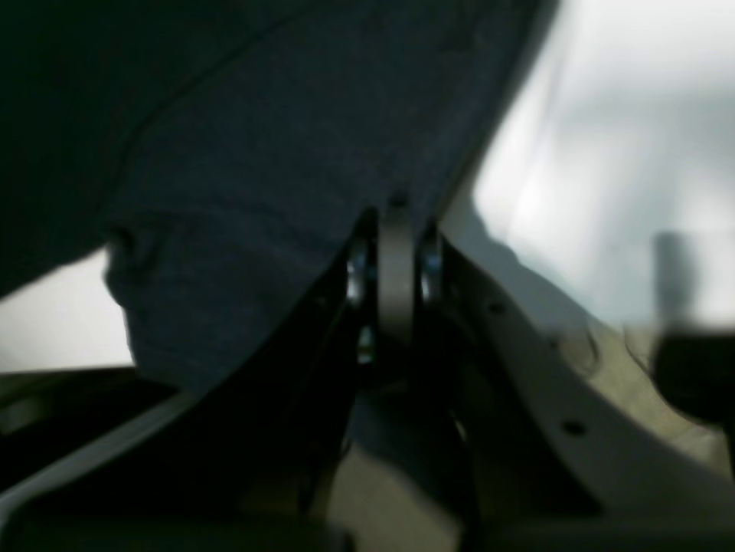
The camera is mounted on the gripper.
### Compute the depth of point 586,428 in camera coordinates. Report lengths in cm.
5

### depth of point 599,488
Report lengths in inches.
2

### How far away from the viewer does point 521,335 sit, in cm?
7

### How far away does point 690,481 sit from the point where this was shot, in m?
0.05

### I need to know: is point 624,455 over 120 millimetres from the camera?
no

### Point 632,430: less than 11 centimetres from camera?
yes

